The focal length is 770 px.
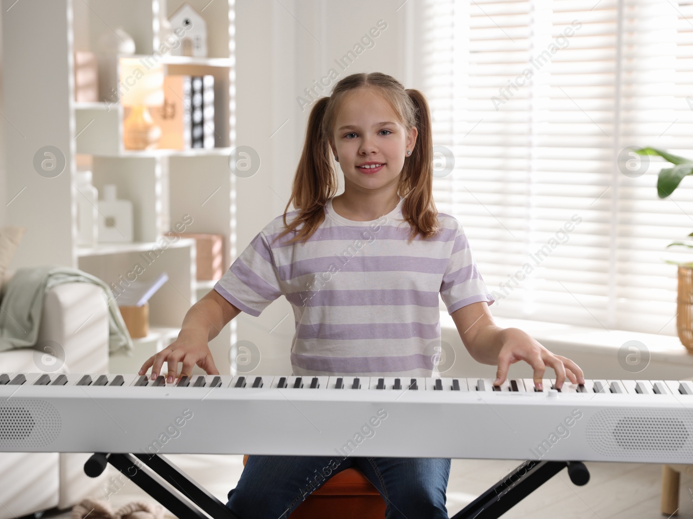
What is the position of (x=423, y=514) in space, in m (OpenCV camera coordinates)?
(0.13, 0.43, 1.28)

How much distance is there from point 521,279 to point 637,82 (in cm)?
95

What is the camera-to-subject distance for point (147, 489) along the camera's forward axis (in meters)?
1.14

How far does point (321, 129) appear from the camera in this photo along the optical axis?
5.38 feet

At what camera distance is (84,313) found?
2.42m

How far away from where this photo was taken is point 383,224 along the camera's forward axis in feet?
5.15

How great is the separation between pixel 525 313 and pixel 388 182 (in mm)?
2012

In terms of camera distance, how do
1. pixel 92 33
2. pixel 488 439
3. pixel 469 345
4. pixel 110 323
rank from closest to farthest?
pixel 488 439
pixel 469 345
pixel 110 323
pixel 92 33

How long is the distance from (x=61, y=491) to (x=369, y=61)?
2.30 metres

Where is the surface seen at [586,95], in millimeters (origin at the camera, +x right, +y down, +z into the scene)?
(995, -682, 3186)

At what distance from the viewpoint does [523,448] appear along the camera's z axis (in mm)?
1042

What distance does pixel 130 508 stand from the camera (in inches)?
88.9

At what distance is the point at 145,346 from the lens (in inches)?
131

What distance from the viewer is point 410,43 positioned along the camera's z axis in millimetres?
3566

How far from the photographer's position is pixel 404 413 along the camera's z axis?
1.04 meters

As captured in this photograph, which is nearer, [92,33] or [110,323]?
[110,323]

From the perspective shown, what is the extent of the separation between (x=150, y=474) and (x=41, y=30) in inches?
88.4

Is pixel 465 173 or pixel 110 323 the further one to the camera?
pixel 465 173

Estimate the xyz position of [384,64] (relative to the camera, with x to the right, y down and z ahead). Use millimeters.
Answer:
(181, -914, 3595)

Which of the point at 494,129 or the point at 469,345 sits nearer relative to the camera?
the point at 469,345

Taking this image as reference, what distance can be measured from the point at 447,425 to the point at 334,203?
0.70 meters

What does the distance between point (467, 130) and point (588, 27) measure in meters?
0.66

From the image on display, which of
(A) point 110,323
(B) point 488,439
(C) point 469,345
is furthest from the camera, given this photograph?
(A) point 110,323
